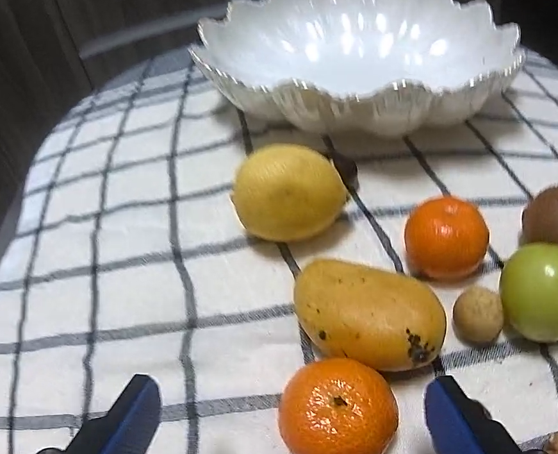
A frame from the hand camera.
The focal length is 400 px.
Is the spot at [30, 148] farther from the camera than the spot at [409, 41], or is it the other way around?
The spot at [30, 148].

i need the depth for the spot at [95, 372]
Approximately 192 mm.

Camera distance of the spot at [306, 170]?
Approximately 205 mm.

Guess how far the spot at [466, 147] is from the lens.
Approximately 277 mm.

What distance is the spot at [246, 6] from the camera at?
Approximately 376 mm.

Camera distance of the spot at [223, 108]?
Approximately 352 mm.

